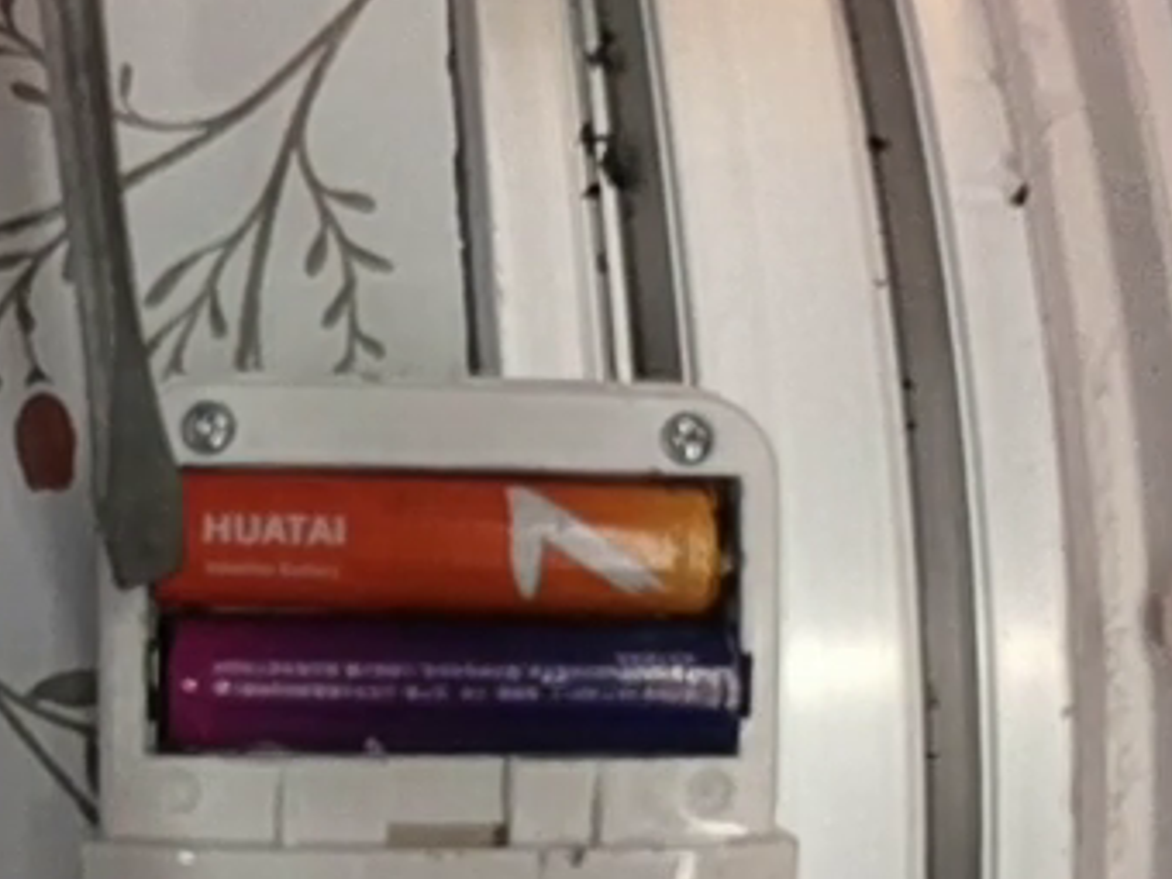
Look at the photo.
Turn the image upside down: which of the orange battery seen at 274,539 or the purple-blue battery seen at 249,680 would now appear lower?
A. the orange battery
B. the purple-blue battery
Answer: A.
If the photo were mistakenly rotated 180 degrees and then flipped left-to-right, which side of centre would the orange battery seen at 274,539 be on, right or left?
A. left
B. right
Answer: A.
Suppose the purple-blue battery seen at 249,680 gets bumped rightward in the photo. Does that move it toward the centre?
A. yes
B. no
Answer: A.
